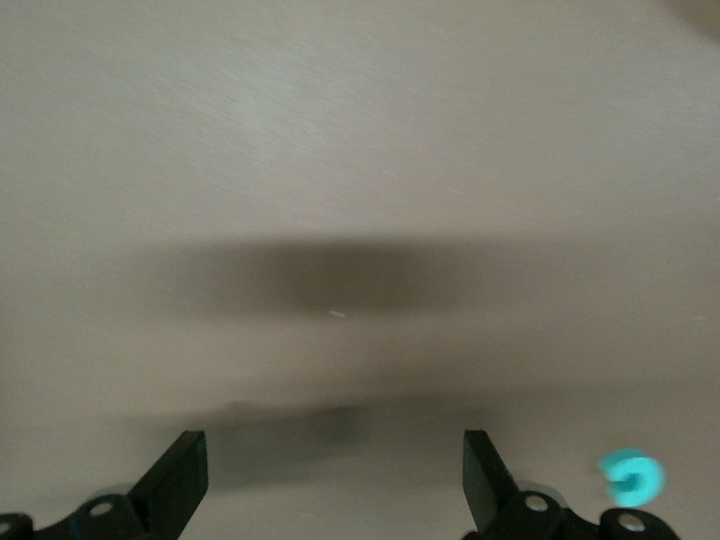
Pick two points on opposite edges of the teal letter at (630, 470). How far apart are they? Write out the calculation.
Real size ≈ 2.6 cm
Edge pixels: (619, 449), (646, 502)
Apparent size = √((646 − 619)² + (502 − 449)²) = 59 px
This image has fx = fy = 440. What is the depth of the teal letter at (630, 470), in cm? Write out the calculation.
Distance from the camera = focal length × real size / apparent size = 440 × 2.6 / 59 = 19.4 cm
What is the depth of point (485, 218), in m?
0.171
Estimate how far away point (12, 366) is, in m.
0.167
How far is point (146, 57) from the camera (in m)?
0.151
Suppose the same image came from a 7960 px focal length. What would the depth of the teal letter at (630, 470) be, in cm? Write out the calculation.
Distance from the camera = focal length × real size / apparent size = 7960 × 2.6 / 59 = 350.8 cm
